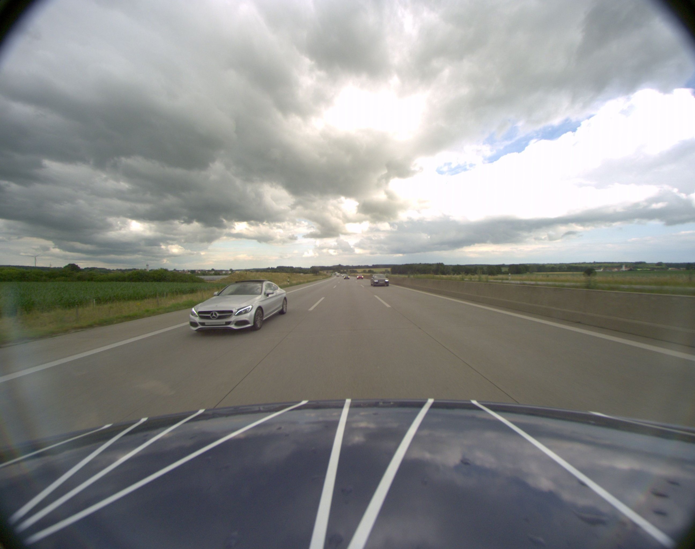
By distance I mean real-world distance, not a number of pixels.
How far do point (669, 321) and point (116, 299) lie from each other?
3617 cm

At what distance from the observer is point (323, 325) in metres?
8.00

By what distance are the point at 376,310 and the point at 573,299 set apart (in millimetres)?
6541

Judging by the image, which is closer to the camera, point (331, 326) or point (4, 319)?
point (331, 326)

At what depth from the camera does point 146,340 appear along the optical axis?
6764mm

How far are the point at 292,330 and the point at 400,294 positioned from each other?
39.2 feet

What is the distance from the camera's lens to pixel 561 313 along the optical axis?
719 centimetres

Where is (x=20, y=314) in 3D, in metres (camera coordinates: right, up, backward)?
(-24.48, -2.81, -18.21)

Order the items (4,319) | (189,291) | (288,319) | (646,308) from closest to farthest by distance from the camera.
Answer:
(646,308)
(288,319)
(4,319)
(189,291)

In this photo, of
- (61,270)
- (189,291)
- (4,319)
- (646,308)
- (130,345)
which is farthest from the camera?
(61,270)

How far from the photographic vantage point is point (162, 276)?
206 ft

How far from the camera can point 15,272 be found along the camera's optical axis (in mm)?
58810

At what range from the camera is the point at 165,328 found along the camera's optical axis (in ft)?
27.4

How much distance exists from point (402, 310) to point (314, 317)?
12.4 feet

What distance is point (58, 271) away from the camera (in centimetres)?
6139

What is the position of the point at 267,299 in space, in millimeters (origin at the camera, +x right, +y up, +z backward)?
(-2682, -722, -8013)

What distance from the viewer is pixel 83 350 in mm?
6044

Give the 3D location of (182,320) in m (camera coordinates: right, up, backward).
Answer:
(-6.75, -1.74, -9.89)

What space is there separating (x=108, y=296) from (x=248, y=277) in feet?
149

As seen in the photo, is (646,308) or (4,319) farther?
(4,319)

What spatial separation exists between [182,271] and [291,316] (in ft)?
243

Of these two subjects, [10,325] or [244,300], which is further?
[10,325]

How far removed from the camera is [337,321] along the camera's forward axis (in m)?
8.60
